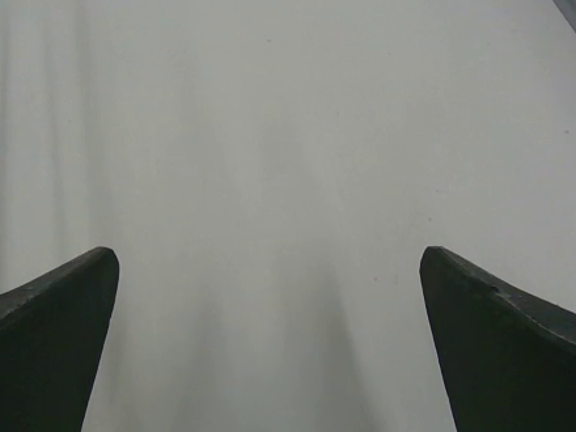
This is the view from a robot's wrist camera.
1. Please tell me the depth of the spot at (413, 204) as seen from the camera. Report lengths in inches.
~10.3 inches.
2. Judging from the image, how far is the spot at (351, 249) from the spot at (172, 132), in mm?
~118 millimeters.
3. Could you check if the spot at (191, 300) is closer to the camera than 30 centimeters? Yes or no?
Yes.
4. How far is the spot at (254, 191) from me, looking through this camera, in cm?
~26.4 centimeters.
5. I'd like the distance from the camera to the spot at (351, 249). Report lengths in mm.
~248 millimeters.
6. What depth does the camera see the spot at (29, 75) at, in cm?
~30.2 centimeters.
